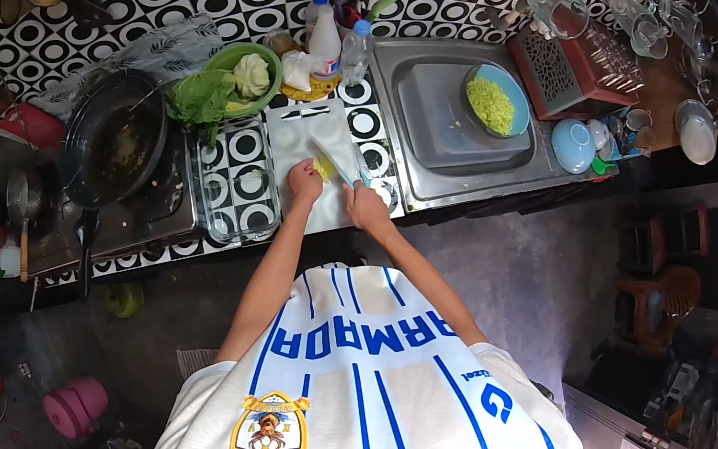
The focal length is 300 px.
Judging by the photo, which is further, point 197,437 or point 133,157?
point 133,157

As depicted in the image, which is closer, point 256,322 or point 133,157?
point 256,322

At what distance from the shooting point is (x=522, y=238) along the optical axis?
171.0 centimetres

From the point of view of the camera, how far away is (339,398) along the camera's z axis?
0.751ft

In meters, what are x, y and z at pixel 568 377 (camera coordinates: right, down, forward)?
(1.766, 1.209, 1.717)

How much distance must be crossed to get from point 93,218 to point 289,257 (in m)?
0.41

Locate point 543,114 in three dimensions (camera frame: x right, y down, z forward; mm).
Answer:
(607, -358, 774)

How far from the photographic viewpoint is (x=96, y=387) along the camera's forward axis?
1115 mm

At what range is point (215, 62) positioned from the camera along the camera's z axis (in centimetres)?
58.1

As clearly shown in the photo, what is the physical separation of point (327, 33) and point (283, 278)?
50.0 centimetres

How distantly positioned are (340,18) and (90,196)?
0.71 meters

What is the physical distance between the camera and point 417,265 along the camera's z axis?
0.51m

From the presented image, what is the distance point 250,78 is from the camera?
2.020 feet

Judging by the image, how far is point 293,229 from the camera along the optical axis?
517mm

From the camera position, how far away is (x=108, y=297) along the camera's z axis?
1072mm

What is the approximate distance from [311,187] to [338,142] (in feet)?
0.59

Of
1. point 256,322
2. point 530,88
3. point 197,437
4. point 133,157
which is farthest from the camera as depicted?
point 530,88

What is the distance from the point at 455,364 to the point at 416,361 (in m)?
0.04

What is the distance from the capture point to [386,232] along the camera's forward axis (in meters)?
0.56

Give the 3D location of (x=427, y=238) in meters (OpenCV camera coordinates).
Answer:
(0.378, 0.073, 1.604)

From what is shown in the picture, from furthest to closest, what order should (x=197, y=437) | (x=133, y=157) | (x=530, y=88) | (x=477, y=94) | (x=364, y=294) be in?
1. (x=530, y=88)
2. (x=477, y=94)
3. (x=133, y=157)
4. (x=364, y=294)
5. (x=197, y=437)

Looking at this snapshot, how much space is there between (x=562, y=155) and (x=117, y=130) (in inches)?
50.91
